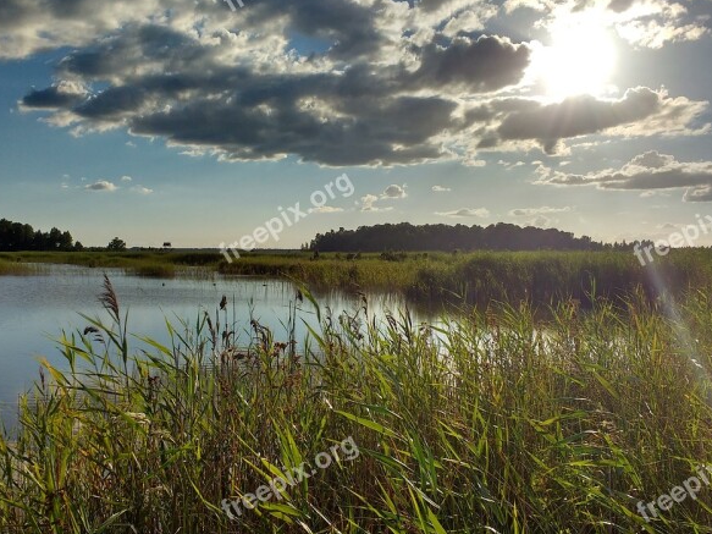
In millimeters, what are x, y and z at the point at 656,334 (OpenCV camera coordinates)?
(2482, 557, 5197)

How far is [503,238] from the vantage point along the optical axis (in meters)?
79.1

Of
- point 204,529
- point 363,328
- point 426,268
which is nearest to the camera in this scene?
point 204,529

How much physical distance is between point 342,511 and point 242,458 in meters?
0.61

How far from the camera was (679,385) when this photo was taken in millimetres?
4333

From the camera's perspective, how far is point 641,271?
61.5ft

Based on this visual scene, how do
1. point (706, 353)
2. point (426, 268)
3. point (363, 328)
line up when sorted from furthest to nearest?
point (426, 268) > point (363, 328) > point (706, 353)

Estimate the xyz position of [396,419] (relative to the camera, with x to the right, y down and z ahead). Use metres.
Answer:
(0.25, 0.96, 3.83)

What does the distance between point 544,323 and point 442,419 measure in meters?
4.40

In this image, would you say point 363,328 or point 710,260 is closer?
point 363,328

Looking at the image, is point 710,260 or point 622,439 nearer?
point 622,439

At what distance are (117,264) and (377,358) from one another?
55396mm

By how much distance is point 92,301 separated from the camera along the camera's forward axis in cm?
2310

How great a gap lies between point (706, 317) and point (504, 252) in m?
20.3

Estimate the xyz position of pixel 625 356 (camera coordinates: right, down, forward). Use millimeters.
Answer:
(2442, 810, 5677)

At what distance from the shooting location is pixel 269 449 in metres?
3.57

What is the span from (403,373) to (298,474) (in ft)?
4.60

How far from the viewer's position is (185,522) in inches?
121

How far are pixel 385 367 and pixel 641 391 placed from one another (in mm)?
1877

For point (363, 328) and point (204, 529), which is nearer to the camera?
point (204, 529)

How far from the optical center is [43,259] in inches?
2563

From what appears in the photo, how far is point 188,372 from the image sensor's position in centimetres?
367

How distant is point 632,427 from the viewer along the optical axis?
12.5 feet
